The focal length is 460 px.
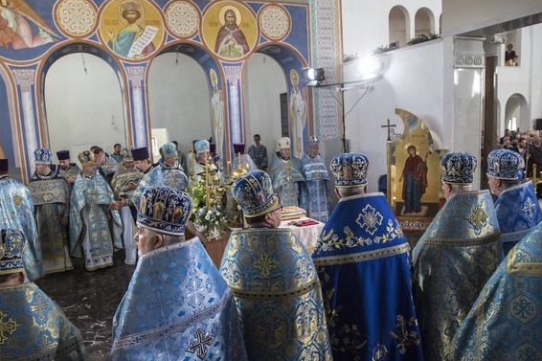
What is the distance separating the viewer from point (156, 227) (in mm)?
1997

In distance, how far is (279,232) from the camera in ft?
7.50

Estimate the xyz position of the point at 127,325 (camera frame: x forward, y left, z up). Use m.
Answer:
(1.82, 0.57, -0.58)

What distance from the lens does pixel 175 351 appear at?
189 cm

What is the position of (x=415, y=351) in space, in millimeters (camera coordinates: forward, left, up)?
(2942, -911, -1086)

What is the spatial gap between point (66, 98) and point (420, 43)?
35.1ft

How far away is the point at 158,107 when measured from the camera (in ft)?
50.7

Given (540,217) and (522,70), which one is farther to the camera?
(522,70)

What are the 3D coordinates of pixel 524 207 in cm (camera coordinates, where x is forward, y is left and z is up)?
(360, -193, -21)

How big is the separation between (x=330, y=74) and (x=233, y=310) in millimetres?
10087

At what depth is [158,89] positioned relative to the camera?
1548cm

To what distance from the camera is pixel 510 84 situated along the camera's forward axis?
56.5 feet

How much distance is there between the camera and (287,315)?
2.28 meters

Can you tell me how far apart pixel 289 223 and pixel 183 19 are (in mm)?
6409

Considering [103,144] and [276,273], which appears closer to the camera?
[276,273]

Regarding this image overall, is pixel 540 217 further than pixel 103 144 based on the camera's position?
No

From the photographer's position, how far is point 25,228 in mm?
6721

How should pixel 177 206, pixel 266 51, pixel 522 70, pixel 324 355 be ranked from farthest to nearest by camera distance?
pixel 522 70 > pixel 266 51 > pixel 324 355 > pixel 177 206

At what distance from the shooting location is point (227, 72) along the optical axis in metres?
10.6

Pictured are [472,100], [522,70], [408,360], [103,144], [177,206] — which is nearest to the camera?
[177,206]

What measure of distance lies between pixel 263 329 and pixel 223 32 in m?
9.16

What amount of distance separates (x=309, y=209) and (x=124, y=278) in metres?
4.27

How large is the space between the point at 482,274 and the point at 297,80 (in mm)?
8947
